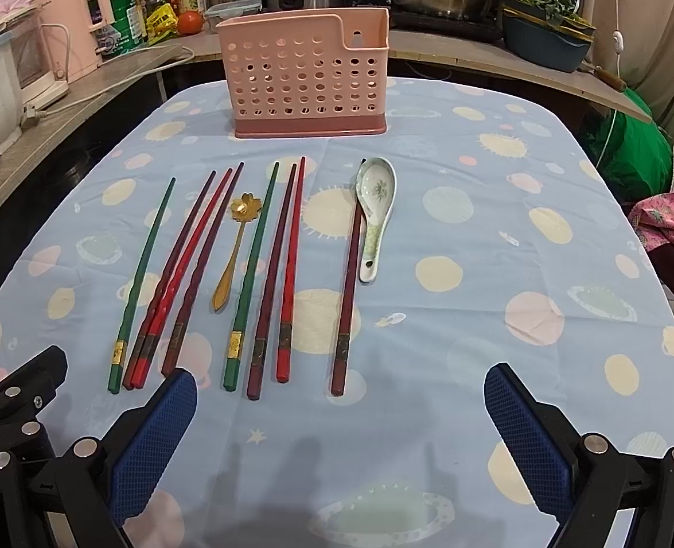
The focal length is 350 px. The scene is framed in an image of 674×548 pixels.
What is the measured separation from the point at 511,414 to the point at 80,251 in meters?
0.371

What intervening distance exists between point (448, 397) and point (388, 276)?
0.323 ft

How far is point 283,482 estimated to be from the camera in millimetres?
168

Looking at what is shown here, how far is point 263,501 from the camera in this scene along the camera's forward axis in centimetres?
16.1

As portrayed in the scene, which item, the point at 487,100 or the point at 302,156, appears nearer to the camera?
the point at 302,156

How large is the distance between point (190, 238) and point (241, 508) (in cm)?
22.0

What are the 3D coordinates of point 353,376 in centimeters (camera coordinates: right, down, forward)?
(1.0, 6.2, 20.9)

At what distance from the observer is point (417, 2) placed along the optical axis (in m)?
0.652

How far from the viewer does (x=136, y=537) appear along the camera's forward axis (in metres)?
0.138

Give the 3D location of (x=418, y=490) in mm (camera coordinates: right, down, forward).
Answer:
(43, 116, 161)

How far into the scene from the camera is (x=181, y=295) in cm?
25.2

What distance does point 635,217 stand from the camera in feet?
2.221

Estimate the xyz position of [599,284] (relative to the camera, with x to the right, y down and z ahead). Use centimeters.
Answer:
(22.3, 0.9, 24.2)

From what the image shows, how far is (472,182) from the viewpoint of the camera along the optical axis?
32.6 centimetres

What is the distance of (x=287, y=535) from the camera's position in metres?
0.148

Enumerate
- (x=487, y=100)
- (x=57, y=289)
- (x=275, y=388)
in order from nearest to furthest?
(x=275, y=388) → (x=57, y=289) → (x=487, y=100)

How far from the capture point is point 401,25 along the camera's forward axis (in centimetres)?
69.1

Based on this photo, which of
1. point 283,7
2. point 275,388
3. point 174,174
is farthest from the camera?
point 283,7

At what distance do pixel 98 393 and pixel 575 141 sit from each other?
634 mm

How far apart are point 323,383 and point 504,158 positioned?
0.319 meters

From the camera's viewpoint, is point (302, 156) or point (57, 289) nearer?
point (57, 289)

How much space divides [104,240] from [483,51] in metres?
0.772

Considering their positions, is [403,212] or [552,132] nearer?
[403,212]
